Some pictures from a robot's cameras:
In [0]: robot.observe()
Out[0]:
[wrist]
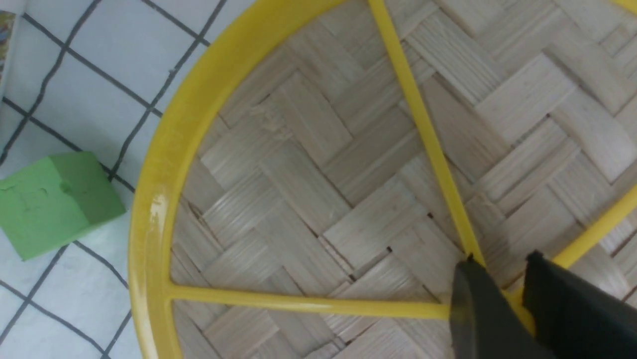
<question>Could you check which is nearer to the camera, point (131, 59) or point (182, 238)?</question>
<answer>point (182, 238)</answer>
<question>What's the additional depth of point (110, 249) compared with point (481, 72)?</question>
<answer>93 millimetres</answer>
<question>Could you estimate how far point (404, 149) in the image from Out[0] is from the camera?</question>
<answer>148 millimetres</answer>
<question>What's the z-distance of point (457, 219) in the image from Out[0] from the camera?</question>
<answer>141 millimetres</answer>
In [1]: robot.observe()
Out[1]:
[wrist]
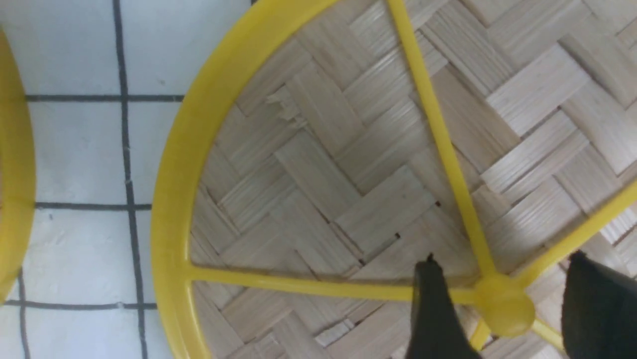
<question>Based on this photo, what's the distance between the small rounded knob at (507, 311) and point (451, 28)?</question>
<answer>102 millimetres</answer>
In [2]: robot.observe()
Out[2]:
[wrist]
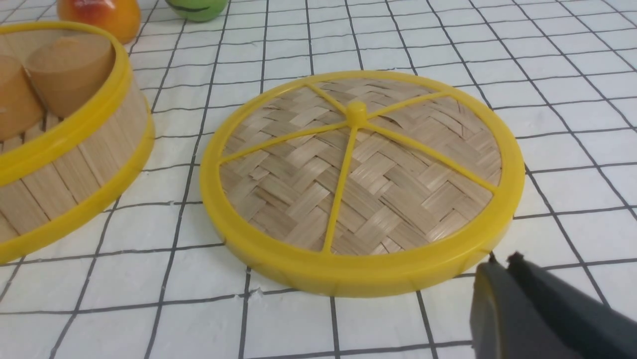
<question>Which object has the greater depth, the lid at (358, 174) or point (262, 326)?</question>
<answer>the lid at (358, 174)</answer>
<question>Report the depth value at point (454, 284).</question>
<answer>264 millimetres</answer>
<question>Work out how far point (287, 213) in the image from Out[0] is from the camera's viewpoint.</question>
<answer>153 millimetres</answer>
